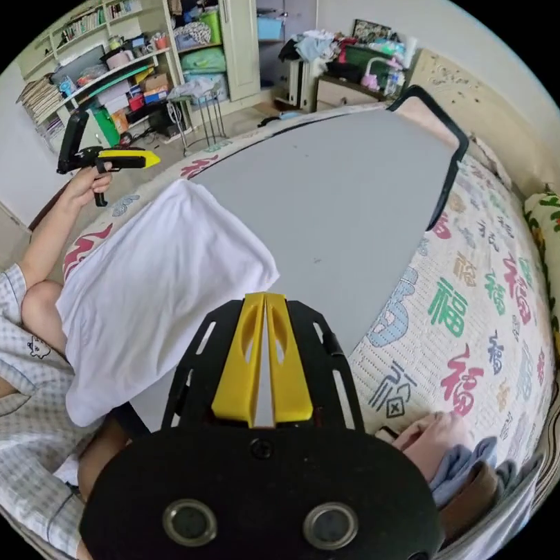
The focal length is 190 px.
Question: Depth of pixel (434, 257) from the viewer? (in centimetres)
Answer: Around 40.2 centimetres.

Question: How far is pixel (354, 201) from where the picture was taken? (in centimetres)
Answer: It's about 45.1 centimetres away.

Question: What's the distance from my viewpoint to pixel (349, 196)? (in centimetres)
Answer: 45.9 centimetres, roughly.

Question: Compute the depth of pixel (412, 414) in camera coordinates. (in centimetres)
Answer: Maybe 25.2 centimetres.

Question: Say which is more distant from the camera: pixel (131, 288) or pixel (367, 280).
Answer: It's pixel (367, 280).

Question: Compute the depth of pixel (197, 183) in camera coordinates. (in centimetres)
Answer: 46.7 centimetres, roughly.

